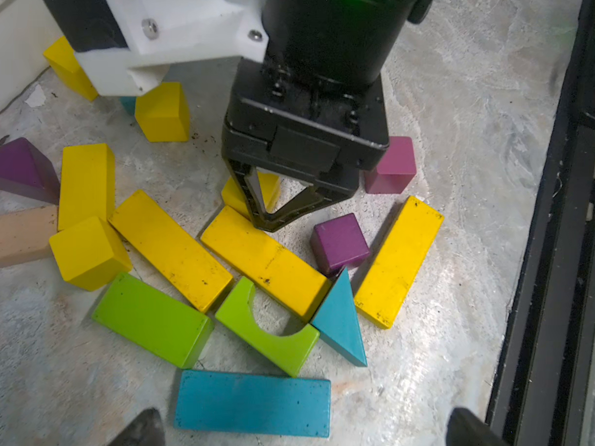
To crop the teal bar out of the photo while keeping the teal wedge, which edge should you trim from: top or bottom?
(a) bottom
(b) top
a
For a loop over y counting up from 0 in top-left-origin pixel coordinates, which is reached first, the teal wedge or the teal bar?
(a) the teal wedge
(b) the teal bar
a
